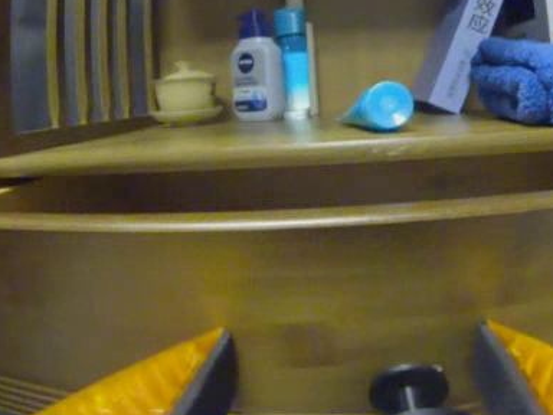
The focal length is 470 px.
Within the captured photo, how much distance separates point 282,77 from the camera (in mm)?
517

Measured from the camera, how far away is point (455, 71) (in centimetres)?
40.7

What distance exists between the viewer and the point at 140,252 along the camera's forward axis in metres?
0.15

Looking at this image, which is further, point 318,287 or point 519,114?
point 519,114

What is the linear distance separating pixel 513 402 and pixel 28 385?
0.19m

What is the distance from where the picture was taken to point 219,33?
0.59 m

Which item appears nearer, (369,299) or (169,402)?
(169,402)

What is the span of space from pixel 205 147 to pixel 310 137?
0.07m

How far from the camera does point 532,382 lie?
0.340 feet

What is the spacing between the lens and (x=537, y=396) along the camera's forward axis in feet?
0.31

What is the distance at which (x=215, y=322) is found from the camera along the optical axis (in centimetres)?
15.5

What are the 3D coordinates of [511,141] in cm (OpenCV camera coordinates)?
(13.1, -4.1, 23.9)

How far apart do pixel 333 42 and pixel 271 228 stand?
0.50m

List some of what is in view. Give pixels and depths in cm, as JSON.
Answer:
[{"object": "taller blue pump bottle", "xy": [293, 52], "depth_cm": 51.6}, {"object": "light blue tube", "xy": [380, 105], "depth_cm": 27.6}, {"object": "pale book", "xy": [473, 15], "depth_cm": 38.7}, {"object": "desk", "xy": [229, 150], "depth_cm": 26.8}, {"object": "drawer", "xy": [343, 294], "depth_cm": 14.7}, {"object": "small cream lidded cup", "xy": [183, 91], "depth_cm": 51.4}]

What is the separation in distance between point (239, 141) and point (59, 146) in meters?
0.19

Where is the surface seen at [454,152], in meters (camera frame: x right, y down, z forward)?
(0.098, -0.034, 0.246)

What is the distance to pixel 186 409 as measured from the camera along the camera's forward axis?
108 mm

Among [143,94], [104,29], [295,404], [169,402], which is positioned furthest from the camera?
[143,94]
